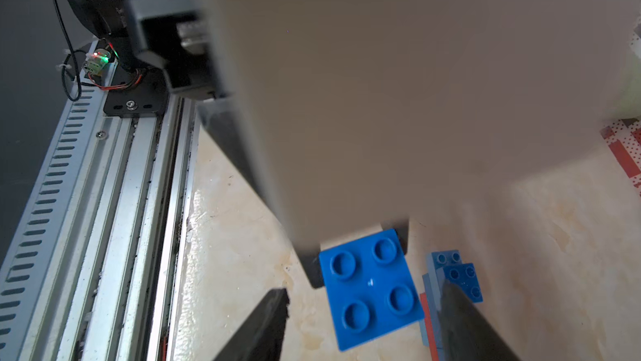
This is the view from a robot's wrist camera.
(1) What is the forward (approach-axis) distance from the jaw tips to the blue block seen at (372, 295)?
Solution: About 0.3 inches, forward only.
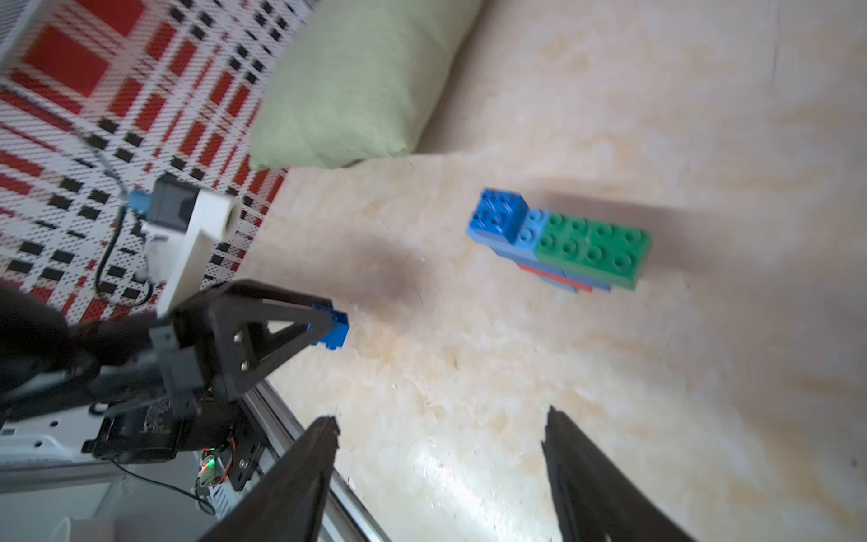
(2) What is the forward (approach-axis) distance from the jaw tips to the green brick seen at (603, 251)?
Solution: About 4.5 inches, forward only.
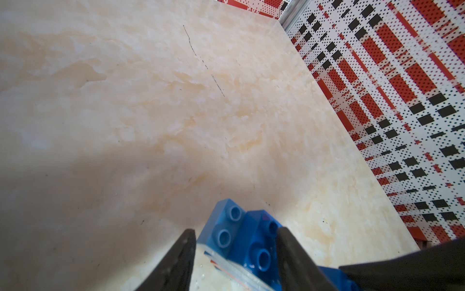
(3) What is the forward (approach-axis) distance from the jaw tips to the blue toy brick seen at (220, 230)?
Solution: About 0.3 inches, forward only.
